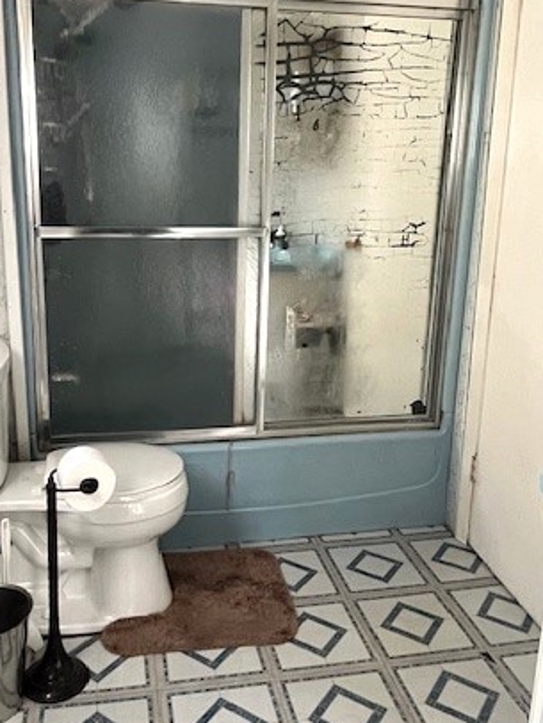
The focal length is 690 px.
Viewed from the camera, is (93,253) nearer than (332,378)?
Yes

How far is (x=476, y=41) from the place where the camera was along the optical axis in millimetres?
2279

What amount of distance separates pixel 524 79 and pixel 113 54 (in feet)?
4.14

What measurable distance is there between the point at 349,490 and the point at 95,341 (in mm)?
1059

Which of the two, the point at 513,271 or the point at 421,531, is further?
the point at 421,531

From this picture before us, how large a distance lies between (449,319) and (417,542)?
811 millimetres

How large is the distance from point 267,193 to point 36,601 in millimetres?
1439

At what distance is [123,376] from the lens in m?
2.38

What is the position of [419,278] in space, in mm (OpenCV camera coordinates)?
(544, -309, 2583)

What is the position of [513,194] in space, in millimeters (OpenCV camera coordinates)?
(753, -522, 2179)

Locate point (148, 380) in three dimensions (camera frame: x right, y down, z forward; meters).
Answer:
(-0.43, 0.06, 2.41)

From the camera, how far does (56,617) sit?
179 centimetres

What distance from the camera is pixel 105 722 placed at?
1717 mm

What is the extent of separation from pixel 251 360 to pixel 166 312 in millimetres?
351

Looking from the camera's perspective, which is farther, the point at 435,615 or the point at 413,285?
the point at 413,285

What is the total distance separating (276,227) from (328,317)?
1.35 feet

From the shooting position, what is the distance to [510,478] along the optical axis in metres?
2.27

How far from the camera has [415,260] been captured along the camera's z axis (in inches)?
101

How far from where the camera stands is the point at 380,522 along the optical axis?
2625 millimetres

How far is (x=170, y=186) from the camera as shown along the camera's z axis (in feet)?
7.30

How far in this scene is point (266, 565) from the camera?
7.79 ft
